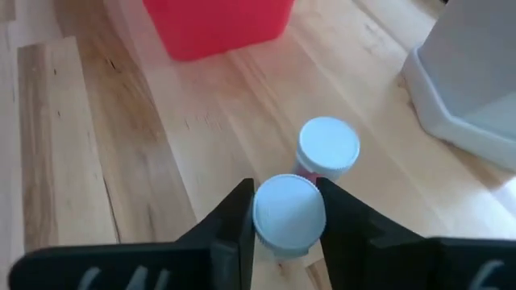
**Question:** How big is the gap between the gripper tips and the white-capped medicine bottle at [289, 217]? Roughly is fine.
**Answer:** Around 21 millimeters

